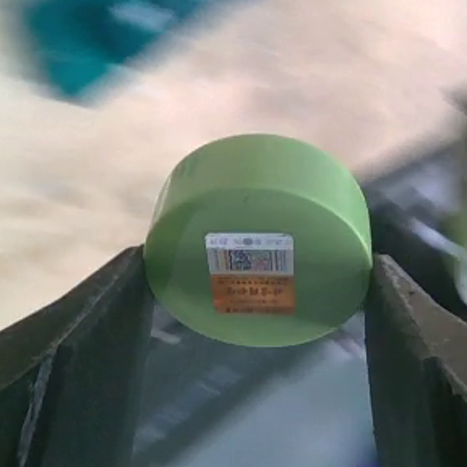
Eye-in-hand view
Input: how wide the green cap is? No need to be exact.
Output: 5 centimetres
